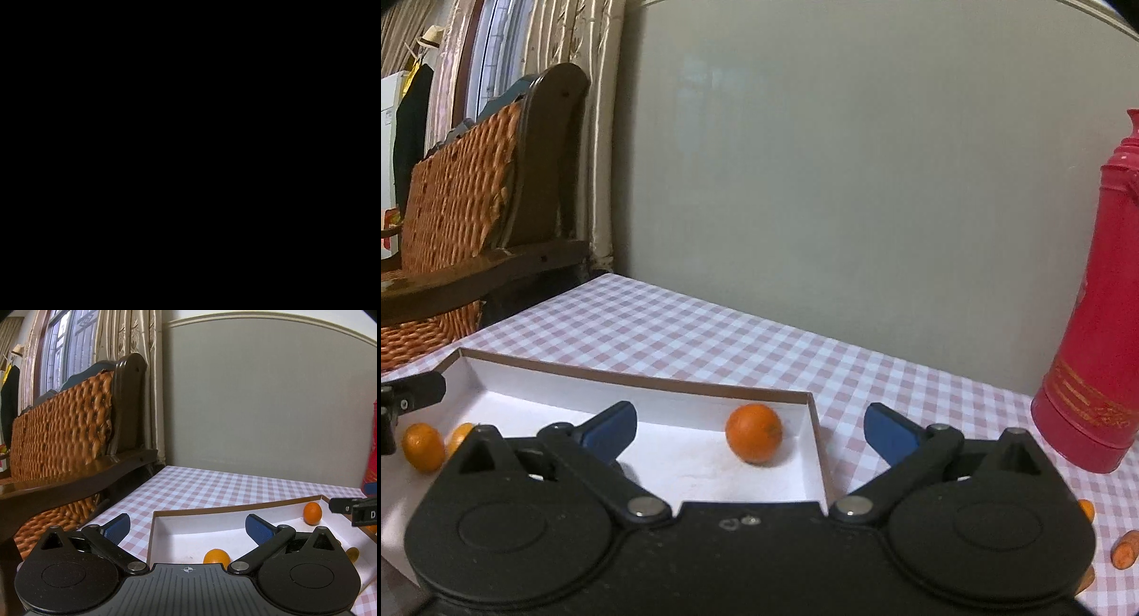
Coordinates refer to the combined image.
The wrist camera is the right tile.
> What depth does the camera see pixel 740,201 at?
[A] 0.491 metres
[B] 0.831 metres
A
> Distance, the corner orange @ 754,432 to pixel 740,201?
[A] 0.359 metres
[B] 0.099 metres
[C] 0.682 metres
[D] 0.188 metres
A
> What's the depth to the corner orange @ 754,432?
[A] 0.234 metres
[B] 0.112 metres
A
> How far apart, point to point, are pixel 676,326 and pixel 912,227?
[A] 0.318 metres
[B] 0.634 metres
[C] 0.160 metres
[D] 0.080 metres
A
